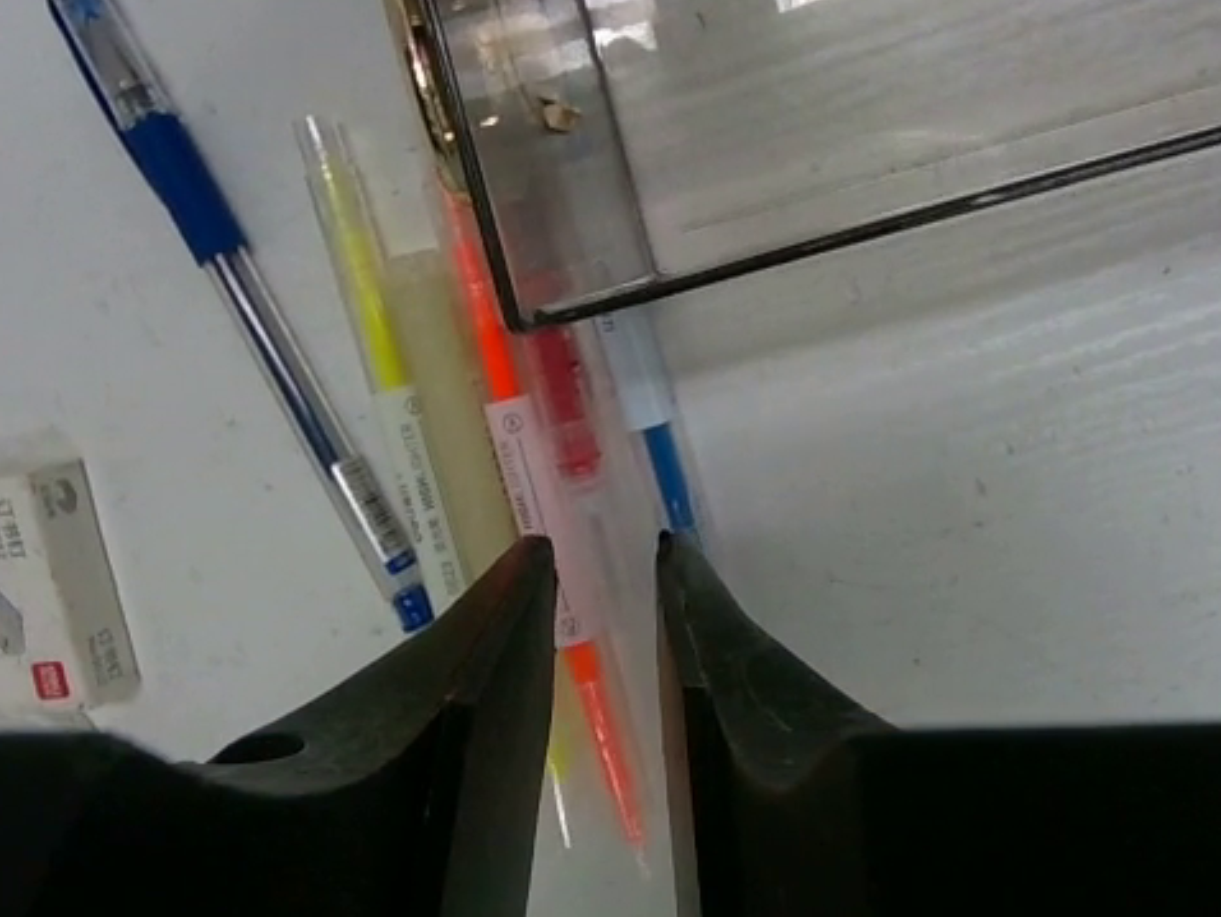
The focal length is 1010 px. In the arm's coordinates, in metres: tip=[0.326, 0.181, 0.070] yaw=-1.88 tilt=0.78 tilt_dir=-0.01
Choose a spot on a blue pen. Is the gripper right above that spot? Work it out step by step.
Blue pen: at (121, 83)
Going straight down, the gripper lands at: (673, 500)
Error right in the image ≈ -0.107 m
Error up in the image ≈ 0.080 m
Image right, in the arm's axes = (cos(yaw), sin(yaw)) = (cos(-1.88), sin(-1.88)) = (-0.304, -0.953)
Image up, in the arm's axes = (-sin(yaw), cos(yaw)) = (0.953, -0.304)
Move = error right · image right + error up · image up = -0.107 · (-0.304, -0.953) + 0.080 · (0.953, -0.304) = (0.109, 0.078) m
New position = tip + move = (0.326, 0.181) + (0.109, 0.078) = (0.435, 0.259) m
Distance to move = √(0.109² + 0.078²) = 0.134 m
Lined up (within 0.02 m)? 0.134 ≥ 0.02, so no
